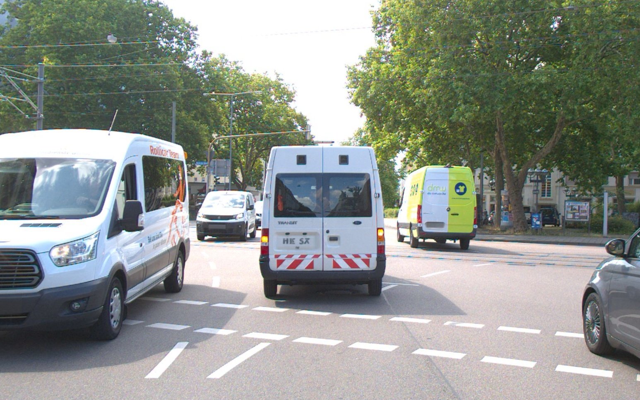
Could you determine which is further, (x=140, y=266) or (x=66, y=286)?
(x=140, y=266)

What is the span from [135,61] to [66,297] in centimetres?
5370

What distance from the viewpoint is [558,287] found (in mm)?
11981

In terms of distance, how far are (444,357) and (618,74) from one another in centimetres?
3292

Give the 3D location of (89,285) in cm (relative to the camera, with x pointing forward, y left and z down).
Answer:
(730, 247, 88)

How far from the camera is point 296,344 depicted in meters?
7.25

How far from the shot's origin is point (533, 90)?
35860 mm

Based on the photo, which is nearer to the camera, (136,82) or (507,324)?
(507,324)

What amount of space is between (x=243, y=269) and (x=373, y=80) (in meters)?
28.3

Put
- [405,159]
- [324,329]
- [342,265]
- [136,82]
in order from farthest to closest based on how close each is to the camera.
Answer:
[405,159] → [136,82] → [342,265] → [324,329]

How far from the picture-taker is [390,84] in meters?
39.4

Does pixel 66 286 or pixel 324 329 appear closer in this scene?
pixel 66 286

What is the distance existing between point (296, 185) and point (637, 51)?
2921 cm

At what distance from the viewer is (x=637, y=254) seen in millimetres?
6105

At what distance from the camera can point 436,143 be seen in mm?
57517

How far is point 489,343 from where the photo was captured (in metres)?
7.16

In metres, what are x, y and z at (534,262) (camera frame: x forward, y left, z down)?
(16.93, -5.51, 1.52)

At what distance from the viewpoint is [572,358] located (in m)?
6.48

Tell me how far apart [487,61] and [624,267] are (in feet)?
128

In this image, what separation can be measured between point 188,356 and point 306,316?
245cm

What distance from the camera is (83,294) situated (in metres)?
7.25

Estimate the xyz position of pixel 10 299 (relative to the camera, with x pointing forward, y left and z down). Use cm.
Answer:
(708, 321, 98)

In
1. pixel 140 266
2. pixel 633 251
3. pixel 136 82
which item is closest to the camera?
pixel 633 251
